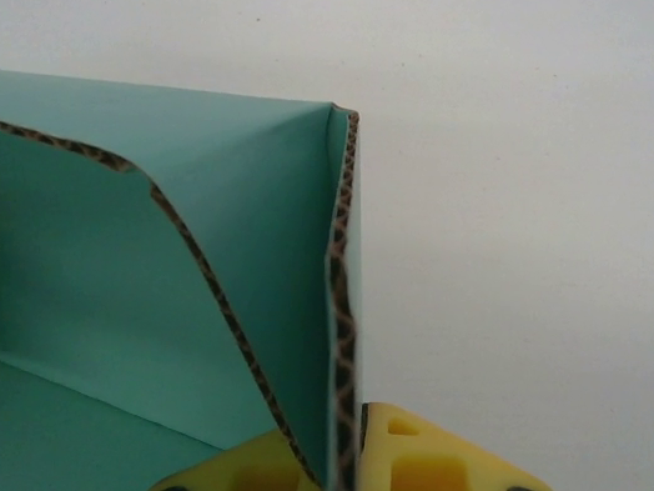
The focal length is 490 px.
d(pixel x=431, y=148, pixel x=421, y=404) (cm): 11.1
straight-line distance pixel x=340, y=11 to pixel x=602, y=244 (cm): 17.2
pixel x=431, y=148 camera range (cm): 21.7
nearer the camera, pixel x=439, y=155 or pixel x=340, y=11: pixel x=439, y=155
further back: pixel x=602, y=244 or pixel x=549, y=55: pixel x=549, y=55
